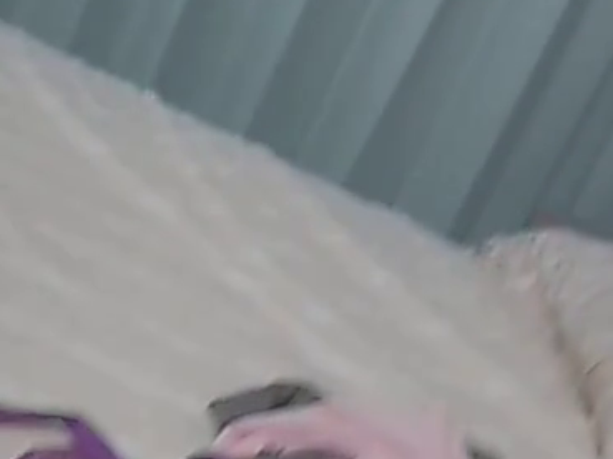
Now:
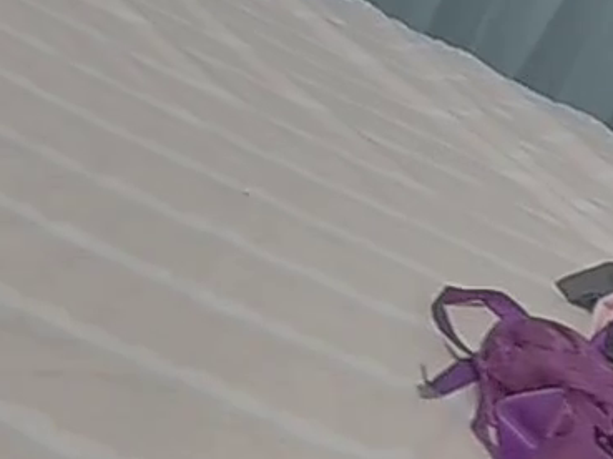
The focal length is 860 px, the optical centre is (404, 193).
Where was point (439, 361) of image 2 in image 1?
out of view
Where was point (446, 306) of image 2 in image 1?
out of view
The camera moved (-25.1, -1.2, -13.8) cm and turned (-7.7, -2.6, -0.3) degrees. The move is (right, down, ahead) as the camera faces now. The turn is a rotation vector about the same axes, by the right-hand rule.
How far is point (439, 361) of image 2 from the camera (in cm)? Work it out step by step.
Same point in image 1: out of view, so can't triangulate
Estimated depth ~ 56.4 cm
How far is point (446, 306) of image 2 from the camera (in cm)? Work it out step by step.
Same point in image 1: out of view, so can't triangulate
Estimated depth ~ 61.0 cm
